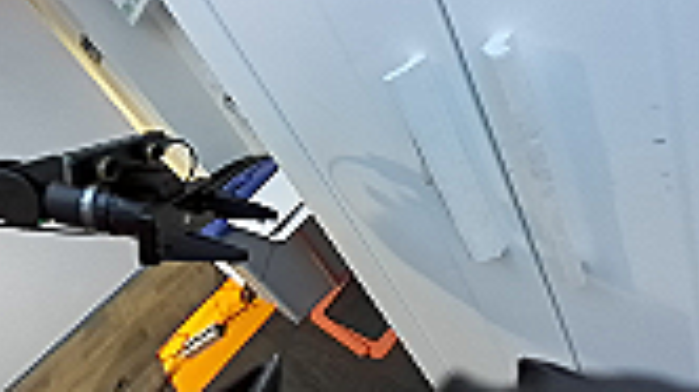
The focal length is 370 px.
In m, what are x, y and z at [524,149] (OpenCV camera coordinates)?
(0.114, -0.030, 0.243)

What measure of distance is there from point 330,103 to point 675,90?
11.11 inches

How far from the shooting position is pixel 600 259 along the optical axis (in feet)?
0.970

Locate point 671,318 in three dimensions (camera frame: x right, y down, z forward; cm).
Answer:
(24.8, 9.4, 28.7)

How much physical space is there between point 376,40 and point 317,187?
0.297m

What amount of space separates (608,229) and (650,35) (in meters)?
0.143

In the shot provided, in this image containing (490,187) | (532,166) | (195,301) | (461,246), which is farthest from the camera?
(195,301)

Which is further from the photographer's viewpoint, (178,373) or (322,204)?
(178,373)

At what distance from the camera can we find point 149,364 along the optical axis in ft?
6.239

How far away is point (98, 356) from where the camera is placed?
7.262ft

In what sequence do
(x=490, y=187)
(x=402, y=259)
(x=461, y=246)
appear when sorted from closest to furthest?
(x=490, y=187), (x=461, y=246), (x=402, y=259)

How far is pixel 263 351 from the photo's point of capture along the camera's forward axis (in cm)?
162.5

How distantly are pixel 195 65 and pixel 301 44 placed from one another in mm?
1495

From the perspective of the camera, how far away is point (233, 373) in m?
1.607

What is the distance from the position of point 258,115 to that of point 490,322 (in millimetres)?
423

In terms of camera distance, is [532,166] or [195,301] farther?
[195,301]

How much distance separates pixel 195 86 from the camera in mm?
1695

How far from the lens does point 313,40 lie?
34.9 centimetres

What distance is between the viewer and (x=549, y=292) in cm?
36.3

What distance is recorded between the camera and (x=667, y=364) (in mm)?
321

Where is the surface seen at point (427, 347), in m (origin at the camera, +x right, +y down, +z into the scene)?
(0.155, 0.302, 0.734)

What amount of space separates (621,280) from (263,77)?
16.51 inches

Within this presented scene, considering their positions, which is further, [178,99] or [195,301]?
[195,301]
